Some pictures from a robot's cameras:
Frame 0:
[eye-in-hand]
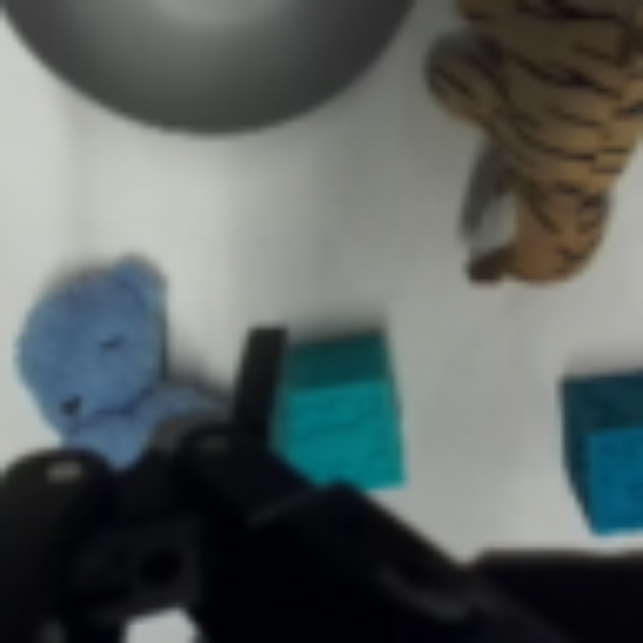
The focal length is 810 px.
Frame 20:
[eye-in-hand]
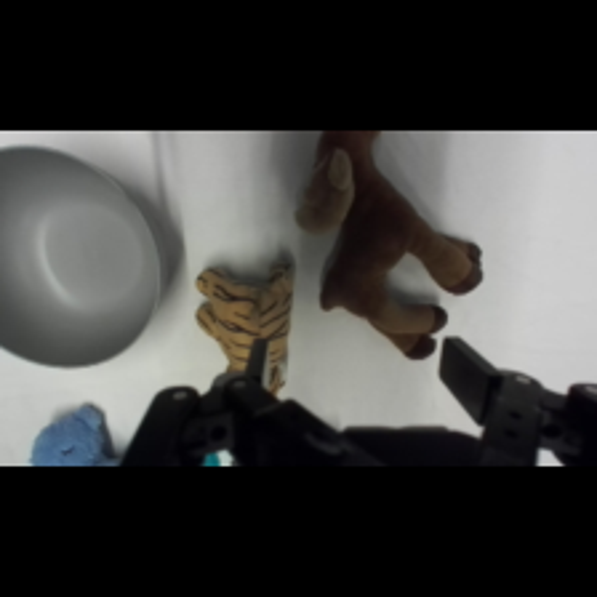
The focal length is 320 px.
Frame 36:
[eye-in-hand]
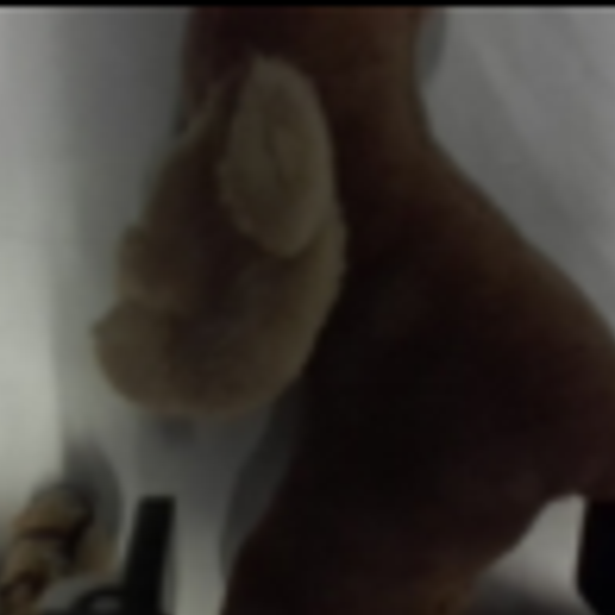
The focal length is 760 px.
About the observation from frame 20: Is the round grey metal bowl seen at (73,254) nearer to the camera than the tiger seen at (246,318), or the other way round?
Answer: The tiger
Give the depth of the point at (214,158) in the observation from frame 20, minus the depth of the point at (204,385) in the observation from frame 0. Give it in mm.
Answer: -147 mm
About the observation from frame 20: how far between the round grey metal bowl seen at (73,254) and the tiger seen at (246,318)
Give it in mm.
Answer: 191 mm
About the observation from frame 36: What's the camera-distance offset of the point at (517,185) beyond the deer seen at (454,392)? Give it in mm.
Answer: 50 mm
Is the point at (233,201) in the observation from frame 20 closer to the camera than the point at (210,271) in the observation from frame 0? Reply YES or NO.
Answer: YES
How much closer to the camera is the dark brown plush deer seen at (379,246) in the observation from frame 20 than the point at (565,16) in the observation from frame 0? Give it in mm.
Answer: 43 mm
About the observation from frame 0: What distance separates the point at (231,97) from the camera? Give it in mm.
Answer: 336 mm
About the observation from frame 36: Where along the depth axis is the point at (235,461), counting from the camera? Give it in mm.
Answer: 183 mm
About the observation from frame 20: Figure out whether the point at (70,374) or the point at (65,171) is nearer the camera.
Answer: The point at (65,171)
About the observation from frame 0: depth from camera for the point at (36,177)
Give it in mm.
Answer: 394 mm
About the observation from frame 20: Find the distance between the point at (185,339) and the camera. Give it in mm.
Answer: 332 mm
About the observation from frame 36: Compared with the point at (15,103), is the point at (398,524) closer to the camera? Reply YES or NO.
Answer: YES
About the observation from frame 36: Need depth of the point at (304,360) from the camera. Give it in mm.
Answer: 133 mm
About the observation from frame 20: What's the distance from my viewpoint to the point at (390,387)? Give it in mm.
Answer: 344 mm
